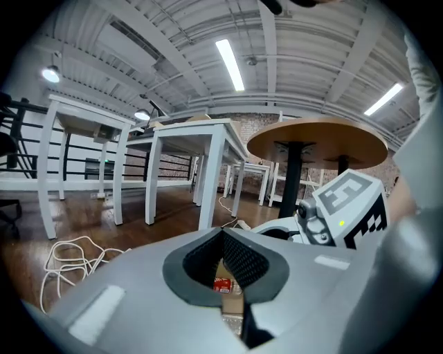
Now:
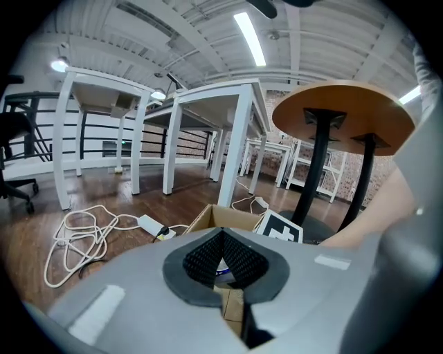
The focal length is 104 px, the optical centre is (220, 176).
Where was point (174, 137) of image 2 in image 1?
[155, 168]
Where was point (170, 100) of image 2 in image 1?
[151, 130]
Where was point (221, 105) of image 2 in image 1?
[198, 138]
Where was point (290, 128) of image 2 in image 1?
[265, 155]
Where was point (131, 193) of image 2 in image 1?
[115, 224]
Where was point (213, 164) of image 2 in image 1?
[196, 188]
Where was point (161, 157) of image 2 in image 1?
[144, 180]
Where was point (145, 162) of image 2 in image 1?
[128, 186]
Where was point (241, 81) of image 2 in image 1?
[214, 121]
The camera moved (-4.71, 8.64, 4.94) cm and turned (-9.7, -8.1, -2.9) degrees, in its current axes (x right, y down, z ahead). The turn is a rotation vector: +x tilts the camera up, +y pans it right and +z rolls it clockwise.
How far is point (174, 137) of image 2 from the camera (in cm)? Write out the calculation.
In image 1: (155, 168)
Lens distortion: too large to triangulate
Estimated depth ≈ 67.8 cm
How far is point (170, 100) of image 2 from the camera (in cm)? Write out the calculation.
In image 1: (151, 130)
Lens distortion: too large to triangulate
Estimated depth ≈ 79.3 cm
